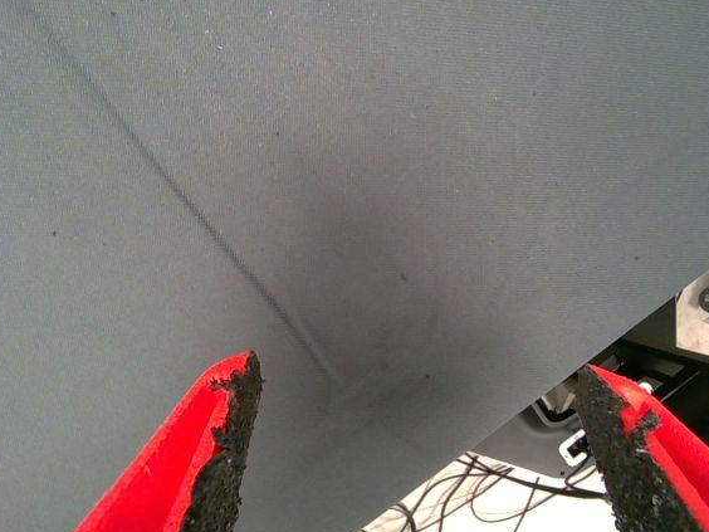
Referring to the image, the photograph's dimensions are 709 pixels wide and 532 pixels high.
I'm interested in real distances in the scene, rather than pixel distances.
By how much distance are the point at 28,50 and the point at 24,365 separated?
112mm

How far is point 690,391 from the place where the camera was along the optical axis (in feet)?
1.530

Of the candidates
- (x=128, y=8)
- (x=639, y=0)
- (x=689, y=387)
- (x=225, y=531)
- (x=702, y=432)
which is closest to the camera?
(x=225, y=531)

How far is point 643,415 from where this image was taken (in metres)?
0.076

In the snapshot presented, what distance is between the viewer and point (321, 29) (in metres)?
0.175

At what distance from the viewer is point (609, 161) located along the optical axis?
0.660 feet

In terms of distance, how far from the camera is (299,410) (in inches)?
8.07

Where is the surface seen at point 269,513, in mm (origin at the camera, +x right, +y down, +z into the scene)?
(-37, 107, 213)

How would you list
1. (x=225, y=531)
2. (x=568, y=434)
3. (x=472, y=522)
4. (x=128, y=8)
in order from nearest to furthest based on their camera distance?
(x=225, y=531)
(x=128, y=8)
(x=568, y=434)
(x=472, y=522)

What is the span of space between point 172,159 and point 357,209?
70mm

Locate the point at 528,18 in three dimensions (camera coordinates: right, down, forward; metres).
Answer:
(0.068, -0.096, 0.185)

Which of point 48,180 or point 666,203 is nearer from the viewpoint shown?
point 48,180

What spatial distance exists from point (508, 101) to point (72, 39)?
0.158 meters

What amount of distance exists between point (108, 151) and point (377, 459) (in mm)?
163

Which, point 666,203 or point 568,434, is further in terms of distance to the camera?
point 568,434

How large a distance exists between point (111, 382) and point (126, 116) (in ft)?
0.329

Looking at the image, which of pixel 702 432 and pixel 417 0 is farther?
pixel 702 432

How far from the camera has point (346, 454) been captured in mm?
212

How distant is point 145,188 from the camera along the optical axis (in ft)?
0.584

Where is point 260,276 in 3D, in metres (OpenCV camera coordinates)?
(-0.036, 0.004, 0.191)

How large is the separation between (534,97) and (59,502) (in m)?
0.250

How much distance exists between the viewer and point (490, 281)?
0.205 metres

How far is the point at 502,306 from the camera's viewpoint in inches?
8.18
